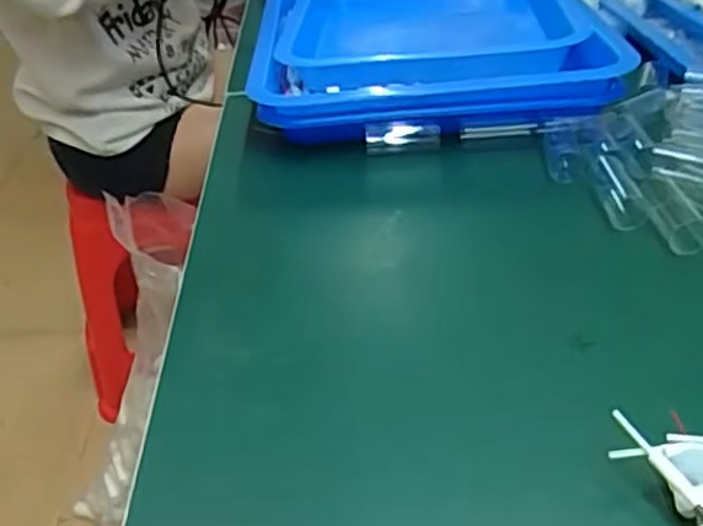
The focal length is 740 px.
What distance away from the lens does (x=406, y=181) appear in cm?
48.0

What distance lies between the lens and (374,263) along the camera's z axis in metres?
0.396

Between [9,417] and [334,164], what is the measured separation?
1.171m

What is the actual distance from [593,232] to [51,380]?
130.2 cm

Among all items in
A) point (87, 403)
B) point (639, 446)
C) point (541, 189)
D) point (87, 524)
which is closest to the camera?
point (639, 446)

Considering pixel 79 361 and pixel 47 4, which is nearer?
pixel 47 4

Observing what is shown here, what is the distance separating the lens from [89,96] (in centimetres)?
99.9

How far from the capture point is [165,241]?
112.2 cm

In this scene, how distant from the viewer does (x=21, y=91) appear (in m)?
1.033

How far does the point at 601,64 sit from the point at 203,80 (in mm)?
802

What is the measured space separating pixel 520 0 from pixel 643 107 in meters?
0.272

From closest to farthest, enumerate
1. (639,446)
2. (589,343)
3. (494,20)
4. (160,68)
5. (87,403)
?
(639,446) → (589,343) → (494,20) → (160,68) → (87,403)

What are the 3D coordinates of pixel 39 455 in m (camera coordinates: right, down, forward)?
(-0.551, 0.341, 1.308)

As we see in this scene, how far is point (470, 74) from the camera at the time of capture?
48.5 centimetres

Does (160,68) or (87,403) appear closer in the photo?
(160,68)

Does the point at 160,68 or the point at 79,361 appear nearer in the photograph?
the point at 160,68

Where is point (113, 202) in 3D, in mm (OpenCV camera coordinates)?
(-304, -78, 951)

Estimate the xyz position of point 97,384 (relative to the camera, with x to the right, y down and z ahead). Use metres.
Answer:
(-0.466, 0.223, 1.358)

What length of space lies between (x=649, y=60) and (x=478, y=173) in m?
0.201

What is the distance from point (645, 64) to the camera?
563 millimetres

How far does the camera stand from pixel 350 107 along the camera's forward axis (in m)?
0.486

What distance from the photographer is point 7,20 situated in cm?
92.5

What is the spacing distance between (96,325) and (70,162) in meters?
0.328
